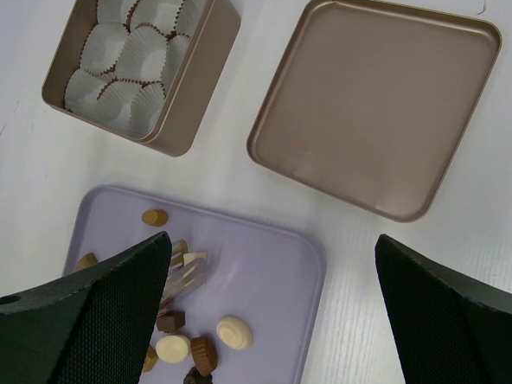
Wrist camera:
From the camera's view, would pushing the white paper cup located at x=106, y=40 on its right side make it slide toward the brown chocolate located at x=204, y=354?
no

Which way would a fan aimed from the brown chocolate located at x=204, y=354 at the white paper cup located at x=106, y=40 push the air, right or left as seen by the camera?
left

